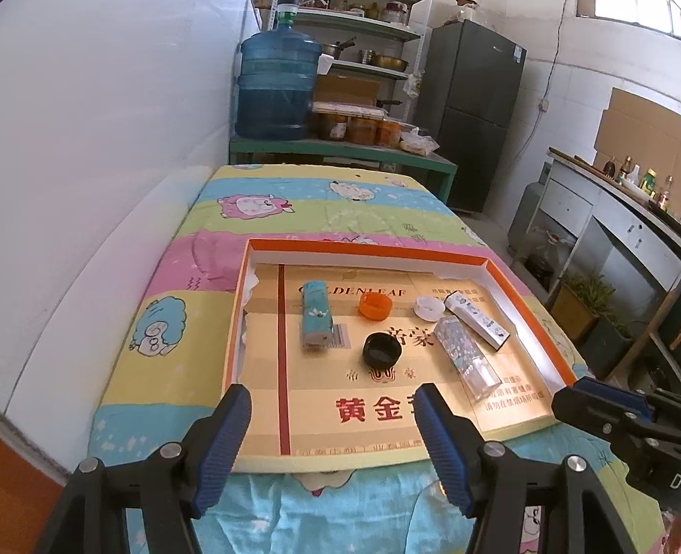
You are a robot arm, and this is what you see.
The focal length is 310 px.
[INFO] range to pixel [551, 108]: 1524 mm
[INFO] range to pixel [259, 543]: 114 mm
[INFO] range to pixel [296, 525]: 128 mm
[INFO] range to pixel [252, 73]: 789 mm
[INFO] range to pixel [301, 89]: 874 mm
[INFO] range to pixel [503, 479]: 55 mm
